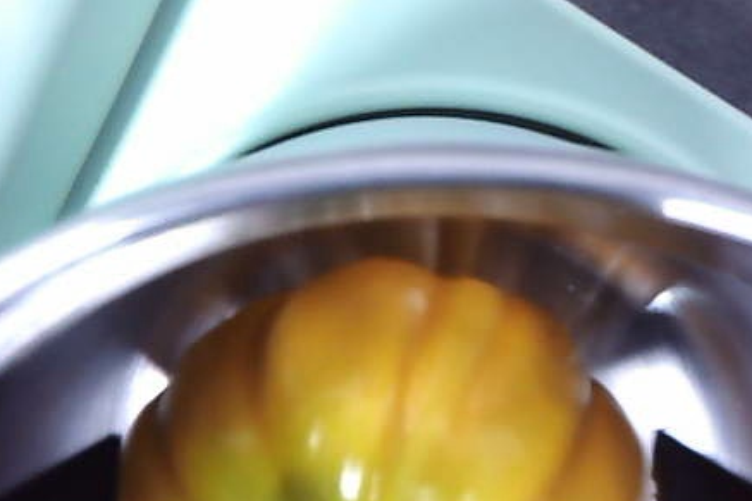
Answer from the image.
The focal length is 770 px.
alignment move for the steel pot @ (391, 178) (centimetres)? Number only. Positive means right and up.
[0.0, 3.7]
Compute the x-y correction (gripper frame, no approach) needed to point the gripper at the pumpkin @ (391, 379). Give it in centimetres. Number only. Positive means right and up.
[0.0, 2.4]
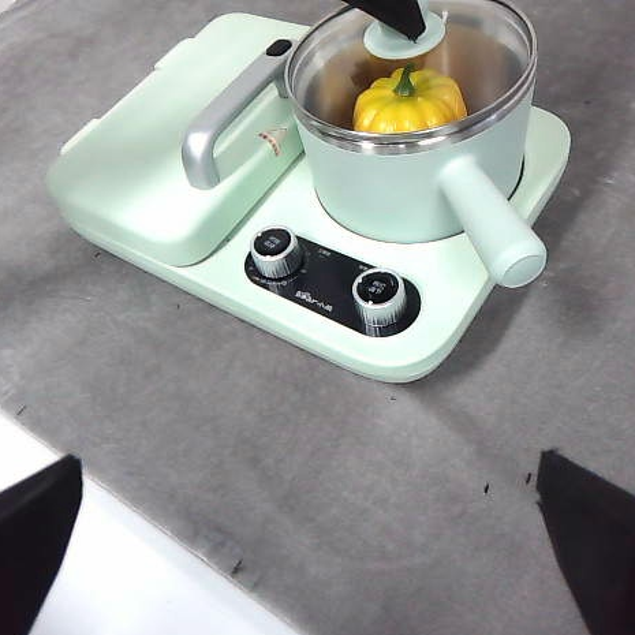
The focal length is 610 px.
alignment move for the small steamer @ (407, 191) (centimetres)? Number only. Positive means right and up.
[6.2, 1.1]
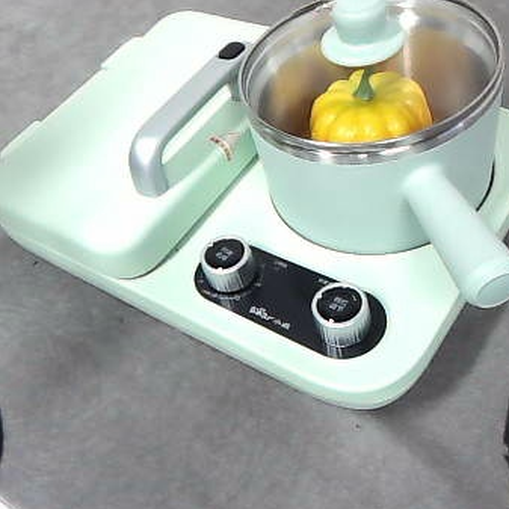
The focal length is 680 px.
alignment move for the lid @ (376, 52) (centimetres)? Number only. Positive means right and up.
[7.0, 4.3]
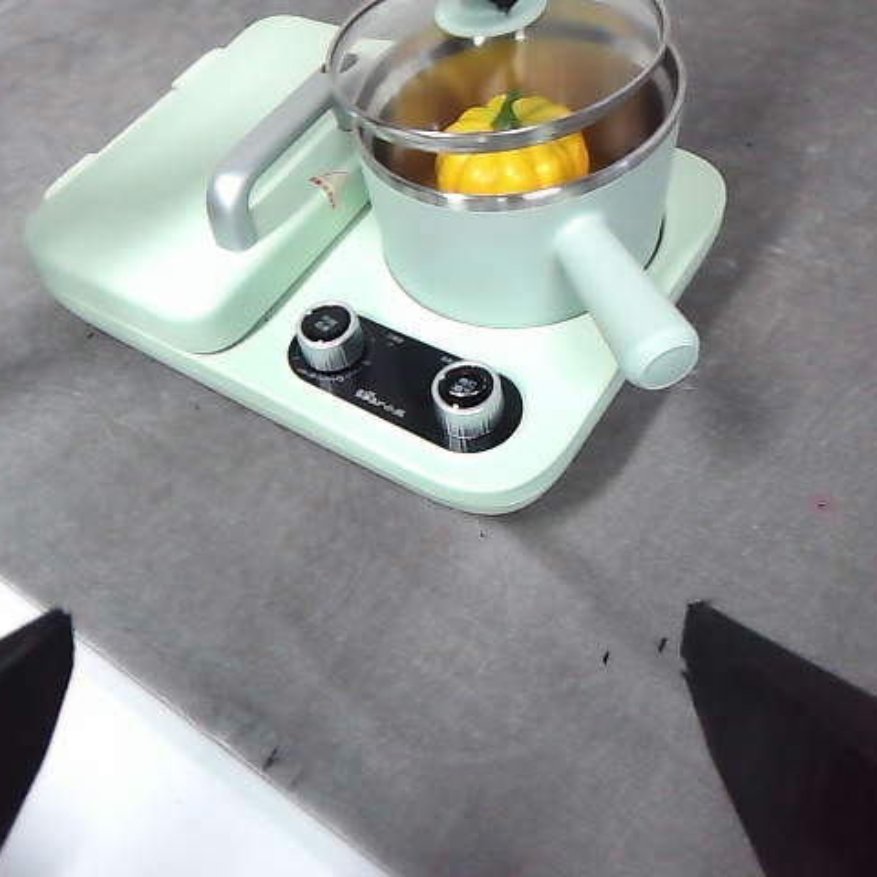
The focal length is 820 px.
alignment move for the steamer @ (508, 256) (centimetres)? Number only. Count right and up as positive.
[6.1, 1.1]
